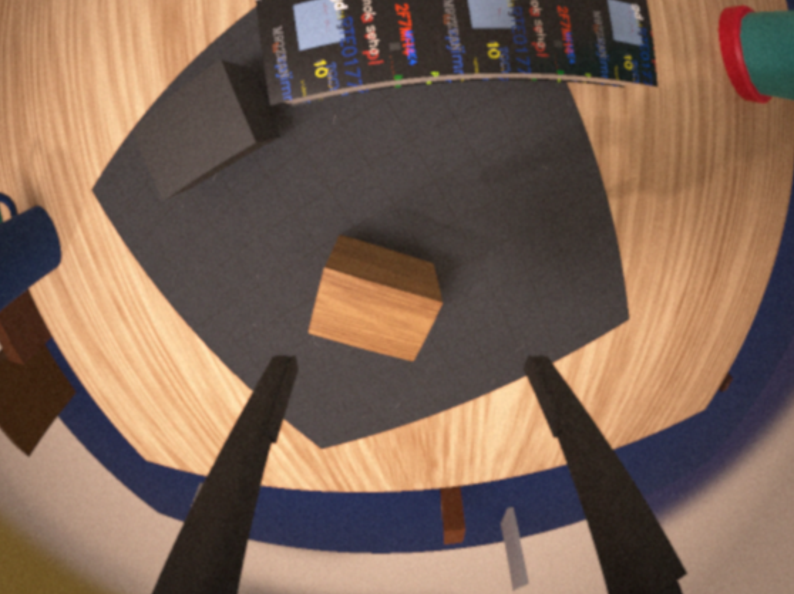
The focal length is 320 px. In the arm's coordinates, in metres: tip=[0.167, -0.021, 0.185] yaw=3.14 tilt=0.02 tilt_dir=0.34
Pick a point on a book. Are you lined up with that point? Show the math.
Book: pixel (447, 7)
Spot straight below the gripper: (405, 244)
Error right in the picture ~ 0.014 m
Error up in the picture ~ 0.133 m
Picture right, in the arm's axes = (cos(yaw), sin(yaw)) = (cos(3.14), sin(3.14)) = (-1.000, 0.002)
Picture up, in the arm's axes = (-sin(yaw), cos(yaw)) = (-0.002, -1.000)
Move = error right * picture right + error up * picture up = 0.014 * (-1.000, 0.002) + 0.133 * (-0.002, -1.000) = (-0.014, -0.133) m
Target = tip + move = (0.167, -0.021) + (-0.014, -0.133) = (0.153, -0.154) m
Length of the move = sqrt((-0.014)**2 + (-0.133)**2) = 0.134 m
Lined up (within 0.02 m)? 0.134 >= 0.02, so no
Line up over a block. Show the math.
Block: pixel (376, 299)
Spot straight below the gripper: (405, 244)
Error right in the picture ~ -0.015 m
Error up in the picture ~ -0.011 m
Picture right, in the arm's axes = (cos(yaw), sin(yaw)) = (cos(3.14), sin(3.14)) = (-1.000, 0.002)
Picture up, in the arm's axes = (-sin(yaw), cos(yaw)) = (-0.002, -1.000)
Move = error right * picture right + error up * picture up = -0.015 * (-1.000, 0.002) + (-0.011) * (-0.002, -1.000) = (0.015, 0.011) m
Target = tip + move = (0.167, -0.021) + (0.015, 0.011) = (0.182, -0.010) m
Length of the move = sqrt(0.015**2 + 0.011**2) = 0.019 m
Already lined up (within 0.02 m)? 0.019 < 0.02, so yes
